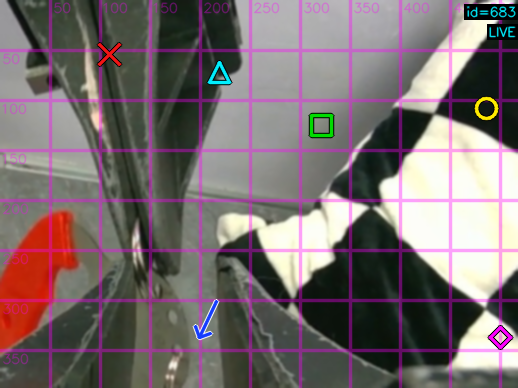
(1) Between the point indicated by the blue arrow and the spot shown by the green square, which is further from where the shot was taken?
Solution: The spot shown by the green square
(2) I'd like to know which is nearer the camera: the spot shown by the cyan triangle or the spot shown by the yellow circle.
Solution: The spot shown by the cyan triangle
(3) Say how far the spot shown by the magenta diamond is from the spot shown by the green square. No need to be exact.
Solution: About 42 cm
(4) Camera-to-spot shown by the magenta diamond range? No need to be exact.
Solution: About 56 cm
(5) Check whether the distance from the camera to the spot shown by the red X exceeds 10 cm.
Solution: Yes
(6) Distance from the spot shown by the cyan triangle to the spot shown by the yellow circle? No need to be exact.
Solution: About 48 cm
